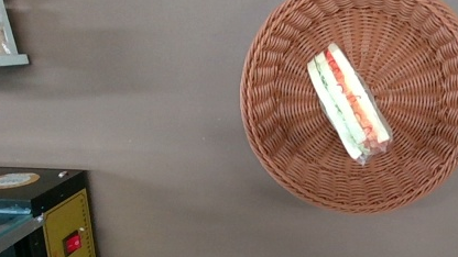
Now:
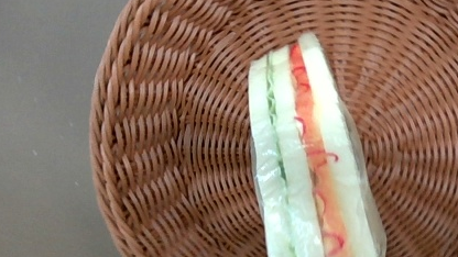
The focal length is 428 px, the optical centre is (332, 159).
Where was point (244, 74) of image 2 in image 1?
[304, 70]
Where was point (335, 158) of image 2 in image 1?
[359, 97]
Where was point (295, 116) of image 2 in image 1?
[337, 84]
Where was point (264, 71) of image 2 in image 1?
[315, 67]
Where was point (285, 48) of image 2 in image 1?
[322, 53]
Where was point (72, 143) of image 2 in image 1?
[222, 128]
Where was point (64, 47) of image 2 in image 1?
[208, 80]
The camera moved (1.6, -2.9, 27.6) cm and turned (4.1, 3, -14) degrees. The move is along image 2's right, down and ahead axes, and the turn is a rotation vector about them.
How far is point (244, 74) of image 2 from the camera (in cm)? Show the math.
Match in image 1: (304, 70)
Lens distortion: small
Corrected for the turn = (304, 70) rotated by (-4.1, -3, 14) degrees = (301, 94)
Disparity in x = 301 − 244 = 57 px
Pixels from centre = 301 − 332 = -31 px
Depth = (focal length × move right − pixels from centre × move ahead) / disparity = (428 × 1.6 − (-31) × 27.6) / 57 = (684.8 − (-855.6)) / 57 = 1540.4 / 57 = 27.0 cm
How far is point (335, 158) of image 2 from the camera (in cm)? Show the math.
Match in image 1: (359, 97)
Lens distortion: small
Corrected for the turn = (359, 97) rotated by (-4.1, -3, 14) degrees = (347, 133)
Disparity in y = 133 − 158 = -25 px
Pixels from centre = 133 − 159 = -26 px
Depth = (focal length × move down − pixels from centre × move ahead) / disparity = (428 × (-2.9) − (-26) × 27.6) / (-25) = (-1241.2 − (-717.6)) / (-25) = -523.6 / (-25) = 20.9 cm
